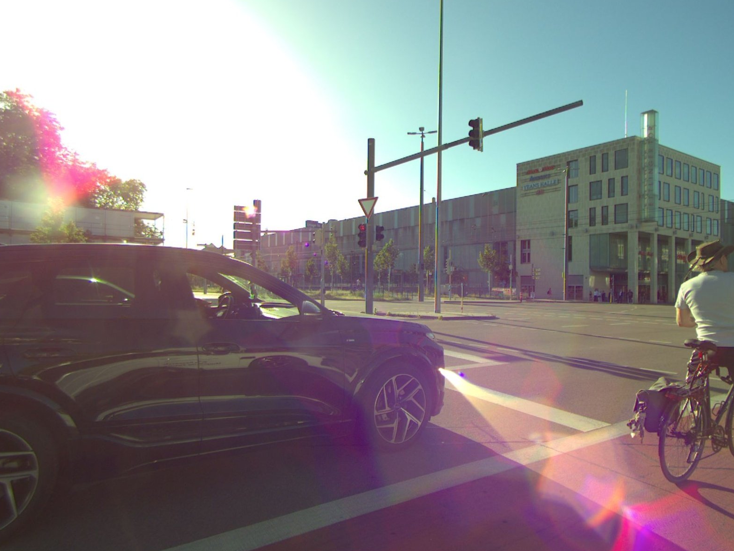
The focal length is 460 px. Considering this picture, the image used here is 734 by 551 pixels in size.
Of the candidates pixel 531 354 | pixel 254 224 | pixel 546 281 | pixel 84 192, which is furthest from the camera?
pixel 546 281

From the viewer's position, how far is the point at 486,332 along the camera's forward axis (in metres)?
12.6

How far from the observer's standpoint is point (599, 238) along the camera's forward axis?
6483 cm

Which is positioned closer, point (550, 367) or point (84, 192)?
point (550, 367)

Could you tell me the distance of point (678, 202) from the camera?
2736 inches

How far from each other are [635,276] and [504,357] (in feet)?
253

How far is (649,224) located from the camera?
64438 mm

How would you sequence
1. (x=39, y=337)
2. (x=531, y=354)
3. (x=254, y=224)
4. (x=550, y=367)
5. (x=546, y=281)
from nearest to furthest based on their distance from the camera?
(x=39, y=337)
(x=550, y=367)
(x=531, y=354)
(x=254, y=224)
(x=546, y=281)

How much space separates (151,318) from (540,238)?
74.3m

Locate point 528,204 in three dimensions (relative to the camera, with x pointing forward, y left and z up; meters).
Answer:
(73.20, -25.32, 10.66)

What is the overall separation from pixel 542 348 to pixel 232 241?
26355mm

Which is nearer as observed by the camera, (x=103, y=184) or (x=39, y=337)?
(x=39, y=337)

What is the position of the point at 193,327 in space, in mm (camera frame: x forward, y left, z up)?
(4535, 1740, -502)

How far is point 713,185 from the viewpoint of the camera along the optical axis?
251ft

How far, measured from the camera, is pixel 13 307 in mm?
2609

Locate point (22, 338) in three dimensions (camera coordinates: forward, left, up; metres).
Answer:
(2.45, 1.90, -0.33)

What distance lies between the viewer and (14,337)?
7.80 feet

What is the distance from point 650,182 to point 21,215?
7093cm

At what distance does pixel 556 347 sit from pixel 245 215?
2663 centimetres

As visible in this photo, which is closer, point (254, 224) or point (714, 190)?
point (254, 224)

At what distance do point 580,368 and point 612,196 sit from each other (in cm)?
6398

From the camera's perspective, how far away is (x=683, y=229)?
70095 mm

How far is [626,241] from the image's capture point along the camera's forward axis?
62.0m
